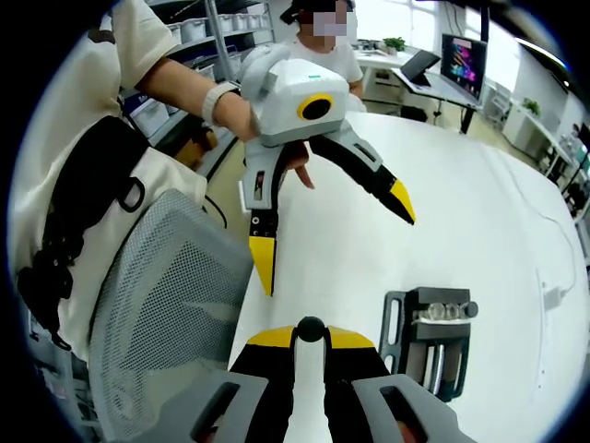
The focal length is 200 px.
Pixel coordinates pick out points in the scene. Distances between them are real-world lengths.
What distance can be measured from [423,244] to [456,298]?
0.107m

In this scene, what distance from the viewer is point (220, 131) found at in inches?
63.19

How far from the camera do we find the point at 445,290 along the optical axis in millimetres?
182

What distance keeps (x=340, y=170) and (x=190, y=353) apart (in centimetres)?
39.7

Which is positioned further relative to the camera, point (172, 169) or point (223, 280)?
point (223, 280)

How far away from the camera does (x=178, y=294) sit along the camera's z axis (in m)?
0.201

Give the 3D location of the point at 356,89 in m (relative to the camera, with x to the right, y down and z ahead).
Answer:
(0.238, -0.700, 0.726)

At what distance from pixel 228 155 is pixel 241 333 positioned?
190.7cm

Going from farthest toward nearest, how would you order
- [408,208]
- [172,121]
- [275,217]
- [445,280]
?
1. [172,121]
2. [445,280]
3. [408,208]
4. [275,217]

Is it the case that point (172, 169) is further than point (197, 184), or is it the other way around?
point (197, 184)

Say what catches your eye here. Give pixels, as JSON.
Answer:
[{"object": "grey mesh chair", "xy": [156, 313]}]

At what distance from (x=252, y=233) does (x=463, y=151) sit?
57.0cm

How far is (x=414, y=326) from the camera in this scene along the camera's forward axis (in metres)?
0.177

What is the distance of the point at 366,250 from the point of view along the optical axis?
0.878 ft

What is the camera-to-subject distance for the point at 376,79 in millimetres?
2697

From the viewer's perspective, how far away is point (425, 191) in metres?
0.312

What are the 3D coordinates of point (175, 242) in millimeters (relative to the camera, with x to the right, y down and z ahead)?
(-158, 9, 199)

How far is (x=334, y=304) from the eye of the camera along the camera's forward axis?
236mm
